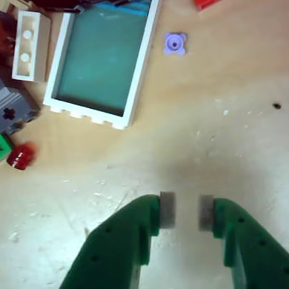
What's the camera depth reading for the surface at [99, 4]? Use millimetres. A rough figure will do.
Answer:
160mm
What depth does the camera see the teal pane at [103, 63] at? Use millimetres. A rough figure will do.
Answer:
163mm
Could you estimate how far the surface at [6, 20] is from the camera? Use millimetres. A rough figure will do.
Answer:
164mm
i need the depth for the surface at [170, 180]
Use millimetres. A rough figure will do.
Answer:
163mm
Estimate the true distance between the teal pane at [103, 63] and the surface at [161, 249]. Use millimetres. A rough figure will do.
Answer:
124mm
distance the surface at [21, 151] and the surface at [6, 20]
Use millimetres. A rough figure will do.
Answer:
83mm
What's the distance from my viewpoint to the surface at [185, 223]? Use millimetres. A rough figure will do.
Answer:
163mm
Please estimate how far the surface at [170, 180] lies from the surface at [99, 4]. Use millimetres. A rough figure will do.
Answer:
118mm
